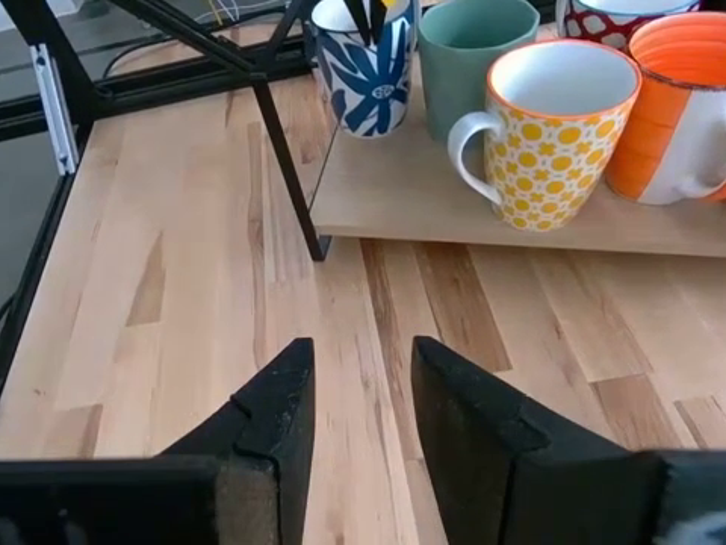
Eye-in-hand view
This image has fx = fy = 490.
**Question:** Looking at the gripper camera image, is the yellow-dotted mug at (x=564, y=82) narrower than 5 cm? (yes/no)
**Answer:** No

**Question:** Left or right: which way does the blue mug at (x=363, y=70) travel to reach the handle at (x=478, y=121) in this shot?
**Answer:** Right

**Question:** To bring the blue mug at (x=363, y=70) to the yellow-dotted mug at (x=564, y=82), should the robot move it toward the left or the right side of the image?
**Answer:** Right

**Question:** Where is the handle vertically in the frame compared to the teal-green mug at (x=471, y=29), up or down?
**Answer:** Down

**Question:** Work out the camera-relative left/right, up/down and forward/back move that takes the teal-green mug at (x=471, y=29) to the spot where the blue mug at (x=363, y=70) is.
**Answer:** 9 cm left, 4 cm down and 1 cm back

